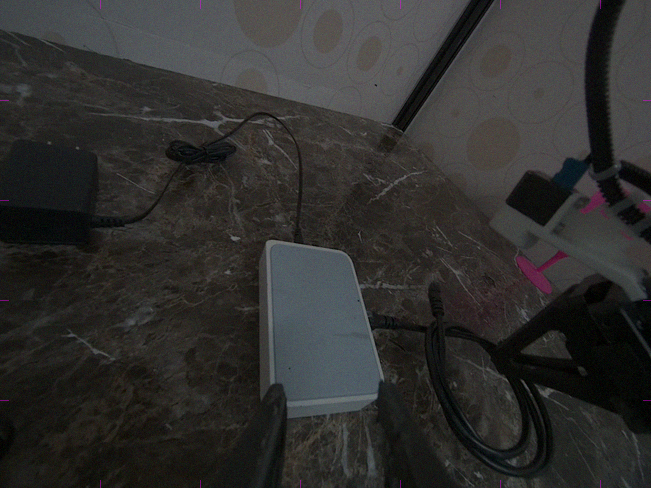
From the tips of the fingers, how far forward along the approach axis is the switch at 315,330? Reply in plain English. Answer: 6.5 centimetres more.
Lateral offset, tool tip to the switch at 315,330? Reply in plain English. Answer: About 0.8 centimetres left, I think.
